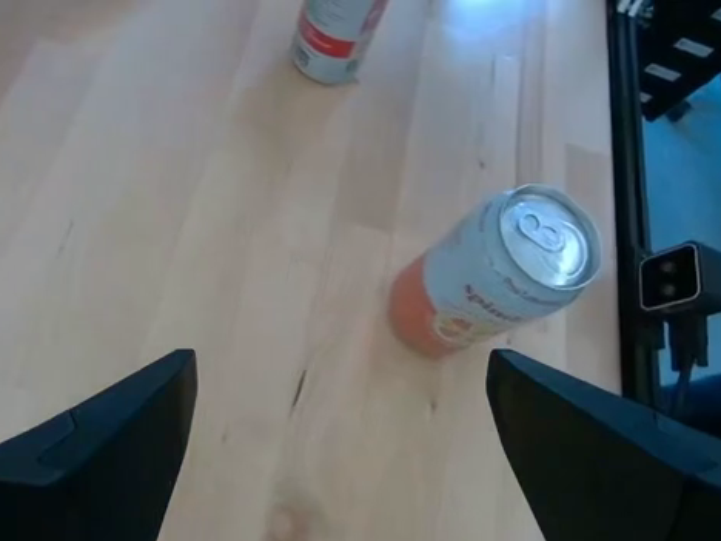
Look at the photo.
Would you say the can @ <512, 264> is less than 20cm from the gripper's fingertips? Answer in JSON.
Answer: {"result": true}
